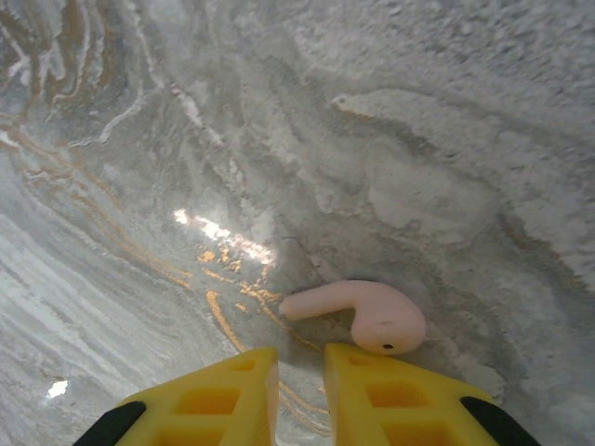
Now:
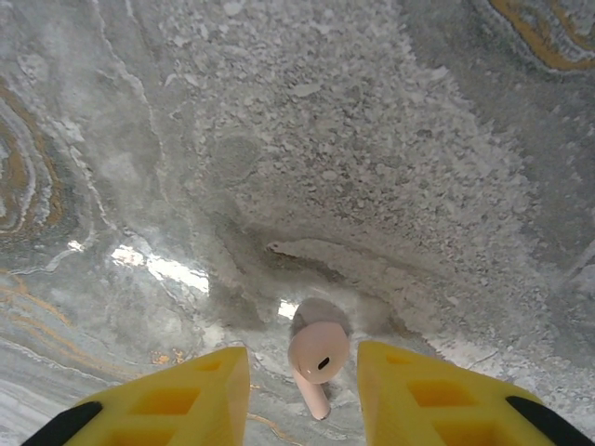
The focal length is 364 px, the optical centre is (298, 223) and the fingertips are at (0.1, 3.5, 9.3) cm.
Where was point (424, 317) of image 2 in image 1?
[557, 216]
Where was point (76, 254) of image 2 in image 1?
[126, 120]
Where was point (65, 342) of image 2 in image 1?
[116, 228]
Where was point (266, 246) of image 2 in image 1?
[330, 102]
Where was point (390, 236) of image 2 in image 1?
[509, 79]
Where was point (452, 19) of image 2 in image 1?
out of view
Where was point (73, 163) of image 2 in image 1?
[123, 5]
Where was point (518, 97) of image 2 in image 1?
out of view
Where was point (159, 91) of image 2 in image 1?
out of view
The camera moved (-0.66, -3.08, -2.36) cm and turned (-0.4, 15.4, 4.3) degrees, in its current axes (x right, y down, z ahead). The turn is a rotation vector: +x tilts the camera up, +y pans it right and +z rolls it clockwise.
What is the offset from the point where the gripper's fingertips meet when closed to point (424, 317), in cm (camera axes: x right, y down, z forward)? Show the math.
In image 1: (557, 216)
Lens distortion: small
With the camera's turn undone = (557, 216) rotated by (0.4, -15.4, -4.3) degrees = (430, 201)
Parallax in y = 201 - 317 = -116 px
Pixels from centre = 201 - 223 = -22 px
Depth = (focal length * move down - pixels from centre * move ahead) / parallax = (364 * (-3.08) - (-22) * (-2.36)) / (-116) = (-1121.12 - 51.92) / (-116) = -1173.04 / (-116) = 10.1 cm
Right of the camera = (x - centre x) * depth / focal length = (424 - 298) * 10.1 / 364 = 3.5 cm
Down from the camera = (y - centre y) * depth / focal length = (317 - 223) * 10.1 / 364 = 2.6 cm
Offset = (right, down, depth) - fingertips = (3.5, 2.6, 10.1) - (0.1, 3.5, 9.3) = (3.4, -0.9, 0.8) cm
If I closed now, would that point be between the fingertips? maybe
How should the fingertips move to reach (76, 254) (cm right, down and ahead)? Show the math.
In image 1: (126, 120)
Lens distortion: small
With the camera's turn undone = (126, 120) rotated by (0.4, -15.4, -4.3) degrees = (-25, 117)
Parallax in y = 117 - 254 = -137 px
Pixels from centre = 117 - 223 = -106 px
Depth = (focal length * move down - pixels from centre * move ahead) / parallax = (364 * (-3.08) - (-106) * (-2.36)) / (-137) = (-1121.12 - 250.16) / (-137) = -1371.28 / (-137) = 10.0 cm
Right of the camera = (x - centre x) * depth / focal length = (76 - 298) * 10.0 / 364 = -6.1 cm
Down from the camera = (y - centre y) * depth / focal length = (254 - 223) * 10.0 / 364 = 0.9 cm
Offset = (right, down, depth) - fingertips = (-6.1, 0.9, 10.0) - (0.1, 3.5, 9.3) = (-6.2, -2.6, 0.7) cm
If I closed now, would that point be between the fingertips? no
